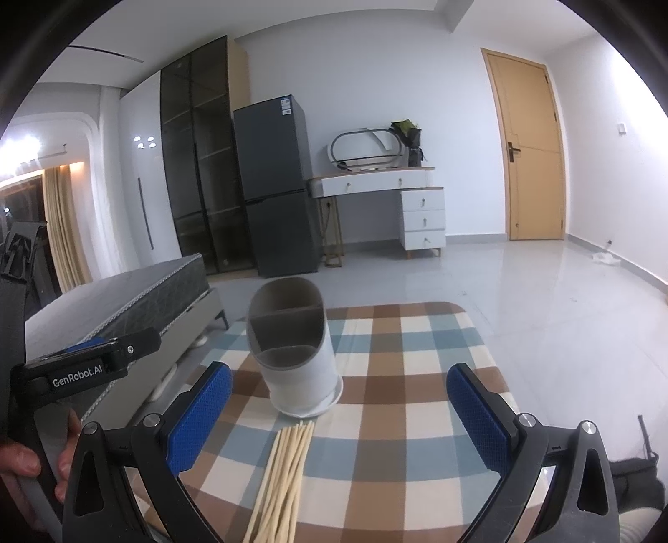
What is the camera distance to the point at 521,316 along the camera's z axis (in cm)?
102.0

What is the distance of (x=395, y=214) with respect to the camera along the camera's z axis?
2.239m

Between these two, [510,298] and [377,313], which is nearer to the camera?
[377,313]

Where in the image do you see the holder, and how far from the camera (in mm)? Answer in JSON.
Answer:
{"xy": [292, 347], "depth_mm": 311}

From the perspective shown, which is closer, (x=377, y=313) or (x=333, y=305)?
(x=377, y=313)

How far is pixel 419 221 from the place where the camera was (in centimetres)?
180.8

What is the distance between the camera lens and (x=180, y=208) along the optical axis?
187.9 centimetres

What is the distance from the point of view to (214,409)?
8.9 centimetres

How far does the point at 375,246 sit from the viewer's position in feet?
7.735

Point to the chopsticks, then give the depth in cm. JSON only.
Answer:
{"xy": [284, 476], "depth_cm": 24.0}

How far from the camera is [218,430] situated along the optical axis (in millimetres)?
311

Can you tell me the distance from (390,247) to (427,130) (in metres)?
1.167

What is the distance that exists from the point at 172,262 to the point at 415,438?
130.9 cm

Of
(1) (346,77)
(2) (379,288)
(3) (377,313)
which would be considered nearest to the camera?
(3) (377,313)

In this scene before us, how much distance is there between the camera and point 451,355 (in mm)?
411

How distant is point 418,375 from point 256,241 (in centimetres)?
174.6

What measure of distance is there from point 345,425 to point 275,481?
123 mm

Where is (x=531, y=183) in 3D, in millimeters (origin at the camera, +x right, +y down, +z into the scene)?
(1971, -1095, 1946)

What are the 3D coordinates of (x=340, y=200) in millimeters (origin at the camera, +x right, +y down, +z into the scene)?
(-3, -806, 2226)
